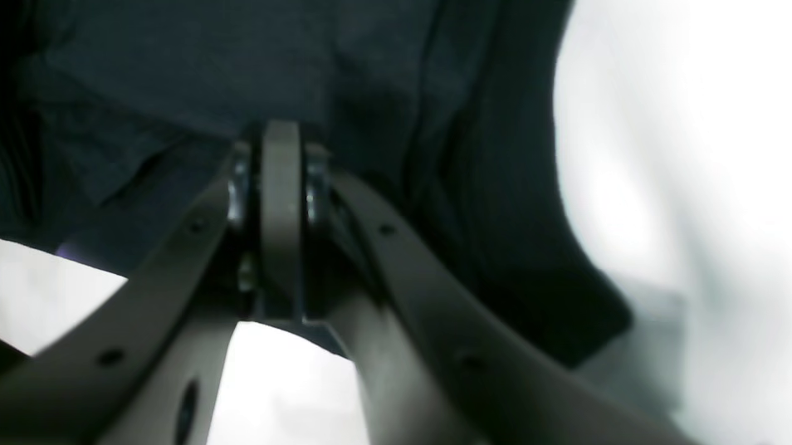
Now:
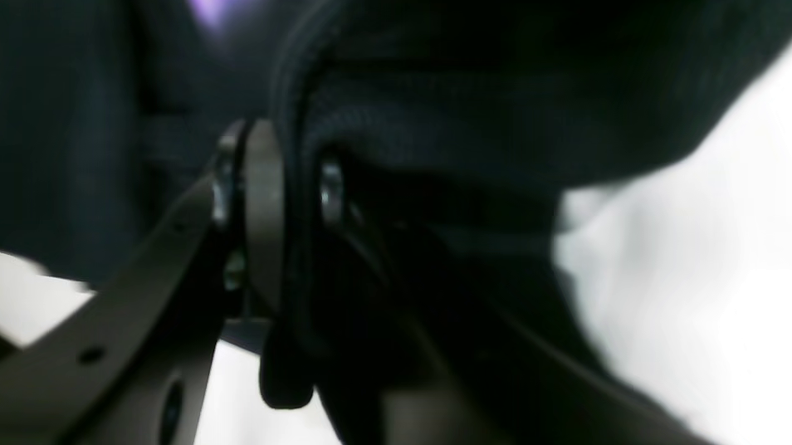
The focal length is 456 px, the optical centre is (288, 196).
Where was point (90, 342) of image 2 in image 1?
on the gripper
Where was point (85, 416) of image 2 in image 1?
on the gripper
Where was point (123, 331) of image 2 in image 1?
on the gripper
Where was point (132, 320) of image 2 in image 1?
on the gripper
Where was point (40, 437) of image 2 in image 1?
on the gripper
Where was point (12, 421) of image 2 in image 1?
on the gripper
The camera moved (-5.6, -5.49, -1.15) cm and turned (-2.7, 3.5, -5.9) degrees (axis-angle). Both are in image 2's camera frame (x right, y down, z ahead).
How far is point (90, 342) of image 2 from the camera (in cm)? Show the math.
Same point in image 1: it moves with the camera, so can't triangulate
Depth by eye ≈ 5.9 cm
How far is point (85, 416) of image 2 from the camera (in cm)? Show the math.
Same point in image 1: it moves with the camera, so can't triangulate
Depth by eye ≈ 4.8 cm
